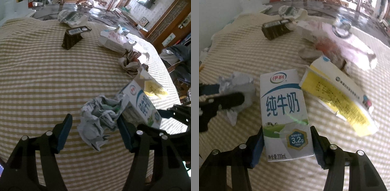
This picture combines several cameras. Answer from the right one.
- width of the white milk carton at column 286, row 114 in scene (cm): 5.0
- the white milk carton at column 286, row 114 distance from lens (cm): 10.3
